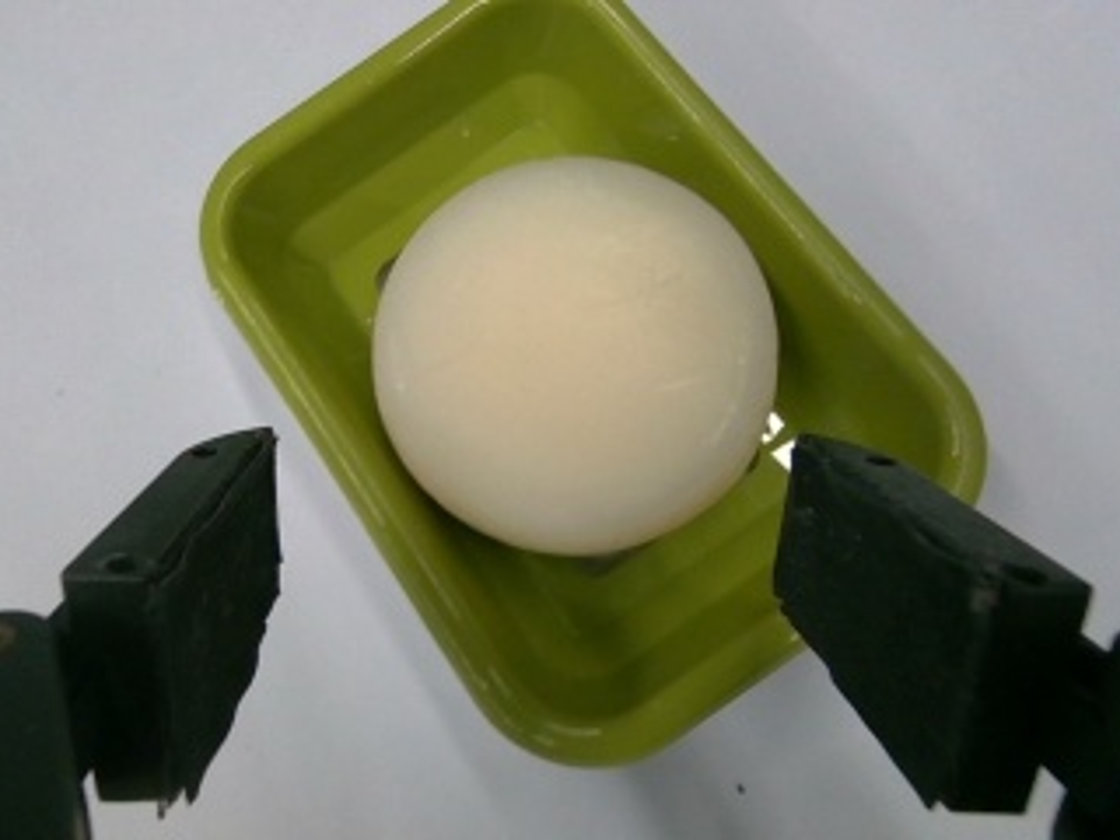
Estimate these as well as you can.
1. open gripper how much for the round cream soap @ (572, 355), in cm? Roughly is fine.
Around 6 centimeters, I'd say.
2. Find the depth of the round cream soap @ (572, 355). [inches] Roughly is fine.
That's 5 inches.
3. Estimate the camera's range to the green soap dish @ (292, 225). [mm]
Depth: 158 millimeters.
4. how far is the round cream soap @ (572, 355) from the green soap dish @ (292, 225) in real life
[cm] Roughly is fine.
Around 7 centimeters, point to point.
